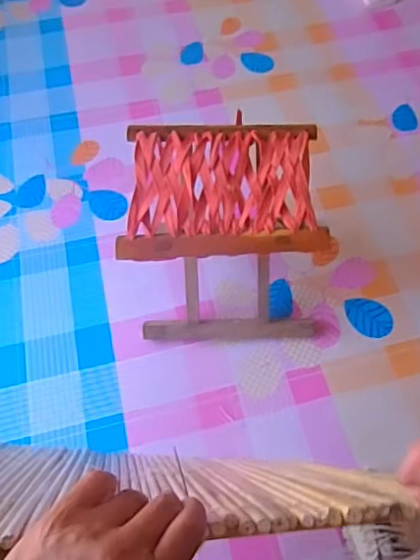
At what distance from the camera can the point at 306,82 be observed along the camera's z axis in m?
1.240

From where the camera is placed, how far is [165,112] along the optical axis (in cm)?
122.2

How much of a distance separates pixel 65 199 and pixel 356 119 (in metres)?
0.615

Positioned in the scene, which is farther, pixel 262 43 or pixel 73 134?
pixel 262 43

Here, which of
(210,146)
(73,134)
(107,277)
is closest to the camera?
(210,146)

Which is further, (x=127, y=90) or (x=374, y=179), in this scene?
(x=127, y=90)

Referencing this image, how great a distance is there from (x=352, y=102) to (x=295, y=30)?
270 millimetres

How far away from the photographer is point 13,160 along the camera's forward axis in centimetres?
115.8

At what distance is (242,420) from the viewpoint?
0.846 metres

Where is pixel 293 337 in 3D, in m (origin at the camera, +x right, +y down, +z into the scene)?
(0.138, 0.094, 0.904)

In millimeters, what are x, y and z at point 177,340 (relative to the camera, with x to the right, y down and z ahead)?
(-52, 100, 922)

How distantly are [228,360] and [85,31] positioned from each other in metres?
0.898

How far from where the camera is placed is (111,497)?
1.004 ft

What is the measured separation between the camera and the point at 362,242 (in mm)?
999

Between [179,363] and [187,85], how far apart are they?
26.41 inches

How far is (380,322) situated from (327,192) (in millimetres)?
288

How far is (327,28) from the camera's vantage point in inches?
51.79

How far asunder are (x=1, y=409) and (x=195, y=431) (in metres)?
0.298

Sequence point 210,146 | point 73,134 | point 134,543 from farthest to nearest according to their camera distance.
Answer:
point 73,134 > point 210,146 > point 134,543

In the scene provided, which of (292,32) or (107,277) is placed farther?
(292,32)

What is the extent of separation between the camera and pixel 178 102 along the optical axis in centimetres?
123.6

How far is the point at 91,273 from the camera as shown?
1.003 m

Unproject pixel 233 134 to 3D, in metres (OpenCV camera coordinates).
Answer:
(0.036, -0.214, 0.828)
